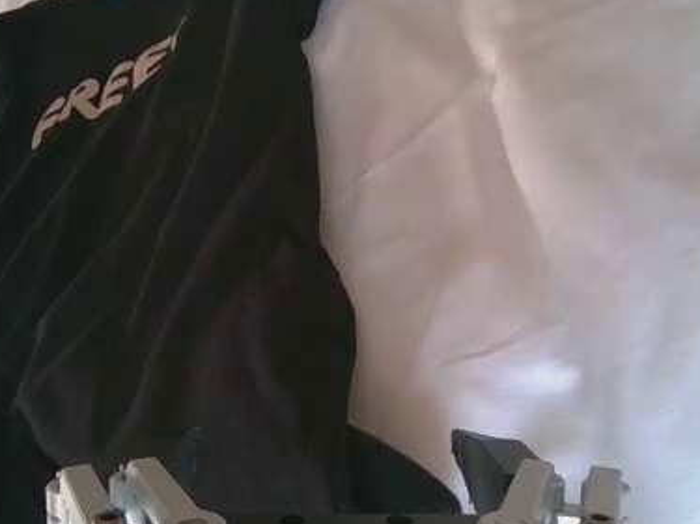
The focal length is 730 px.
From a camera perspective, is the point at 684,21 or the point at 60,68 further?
the point at 60,68

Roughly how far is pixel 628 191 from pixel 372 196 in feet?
0.37

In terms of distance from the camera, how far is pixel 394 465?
0.26 meters

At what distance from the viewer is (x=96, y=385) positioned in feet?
1.14

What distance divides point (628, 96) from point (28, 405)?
31.2 centimetres

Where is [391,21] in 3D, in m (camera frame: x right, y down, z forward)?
(0.022, -0.132, 0.407)

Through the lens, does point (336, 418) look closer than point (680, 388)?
No

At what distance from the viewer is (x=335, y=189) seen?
0.35 meters

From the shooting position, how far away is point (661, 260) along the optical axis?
25.3cm

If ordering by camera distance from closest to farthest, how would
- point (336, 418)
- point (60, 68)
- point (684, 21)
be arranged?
point (336, 418), point (684, 21), point (60, 68)

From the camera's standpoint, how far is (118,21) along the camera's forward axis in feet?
2.08

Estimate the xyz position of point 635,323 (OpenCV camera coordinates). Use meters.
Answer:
(0.094, 0.020, 0.247)

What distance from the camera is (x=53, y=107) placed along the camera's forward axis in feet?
1.96

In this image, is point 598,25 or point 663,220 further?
point 598,25

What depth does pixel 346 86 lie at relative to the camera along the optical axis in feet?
1.30

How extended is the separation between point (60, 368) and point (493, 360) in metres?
0.23

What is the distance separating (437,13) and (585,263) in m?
0.18

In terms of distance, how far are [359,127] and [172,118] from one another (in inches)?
6.01

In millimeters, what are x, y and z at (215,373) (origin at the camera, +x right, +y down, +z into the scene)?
(-57, 48, 307)

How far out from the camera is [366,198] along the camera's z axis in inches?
13.35

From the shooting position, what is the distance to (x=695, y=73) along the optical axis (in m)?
0.28

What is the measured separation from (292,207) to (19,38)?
1.561ft

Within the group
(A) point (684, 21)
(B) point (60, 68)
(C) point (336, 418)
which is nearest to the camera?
(C) point (336, 418)
